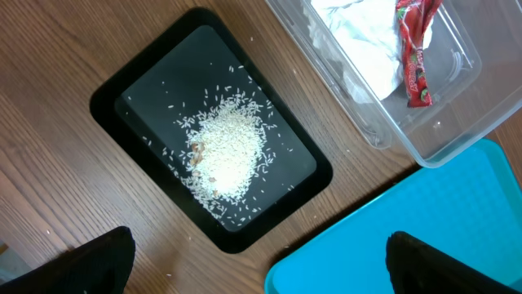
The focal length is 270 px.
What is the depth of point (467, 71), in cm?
36.8
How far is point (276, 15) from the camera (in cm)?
33.7
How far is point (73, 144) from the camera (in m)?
0.35
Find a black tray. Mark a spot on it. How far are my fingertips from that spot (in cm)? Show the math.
Where the fingertips would meet: pixel (260, 242), depth ≈ 9.5 cm
Black tray: pixel (165, 77), depth ≈ 34.3 cm
Ahead = object depth − fingertip depth = 34.3 − 9.5 = 24.8 cm
Right of the fingertips ≈ -12.5 cm
Down from the fingertips ≈ -12.5 cm
Straight-line distance = √(ahead² + right² + down²) = √(24.8² + (-12.5)² + (-12.5)²) = 30.5 cm
